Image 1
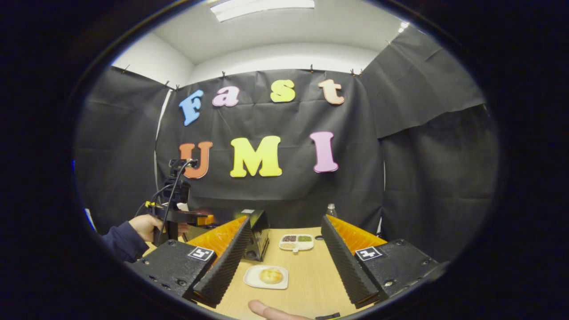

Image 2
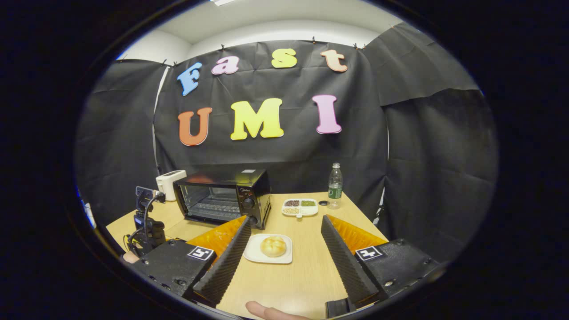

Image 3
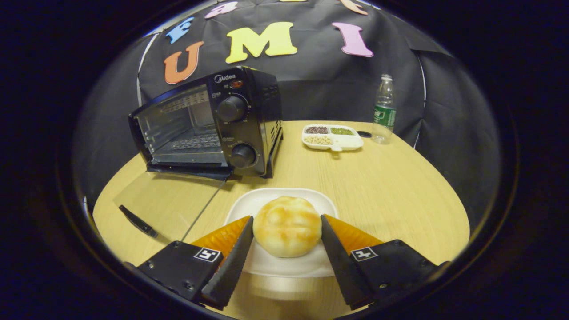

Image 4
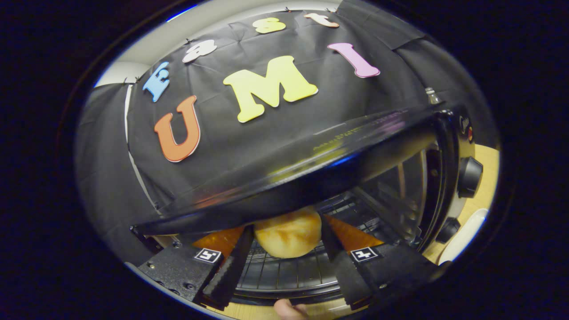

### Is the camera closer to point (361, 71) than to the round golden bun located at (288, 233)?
Nope.

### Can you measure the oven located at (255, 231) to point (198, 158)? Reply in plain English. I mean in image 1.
About 815 millimeters, straight-line.

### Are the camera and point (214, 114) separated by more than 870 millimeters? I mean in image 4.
Nope.

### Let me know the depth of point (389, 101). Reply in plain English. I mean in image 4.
462 millimeters, roughly.

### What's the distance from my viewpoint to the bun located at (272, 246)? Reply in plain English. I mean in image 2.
307 millimeters from the camera.

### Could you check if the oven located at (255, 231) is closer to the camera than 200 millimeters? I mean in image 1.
Nope.

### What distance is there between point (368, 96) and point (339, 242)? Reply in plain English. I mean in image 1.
That's roughly 1281 millimeters.

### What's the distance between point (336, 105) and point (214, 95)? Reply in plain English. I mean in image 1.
roughly 1026 millimeters

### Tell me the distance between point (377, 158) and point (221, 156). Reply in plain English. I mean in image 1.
Around 1115 millimeters, point to point.

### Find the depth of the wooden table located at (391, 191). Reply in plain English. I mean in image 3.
Roughly 186 millimeters from the viewpoint.

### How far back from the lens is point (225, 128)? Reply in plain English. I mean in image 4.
The depth is 517 millimeters.

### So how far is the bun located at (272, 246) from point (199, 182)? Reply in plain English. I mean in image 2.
Roughly 335 millimeters.

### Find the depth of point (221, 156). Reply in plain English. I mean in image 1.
I'd say 934 millimeters.

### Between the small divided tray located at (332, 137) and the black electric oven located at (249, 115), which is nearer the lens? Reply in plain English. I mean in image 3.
The black electric oven.

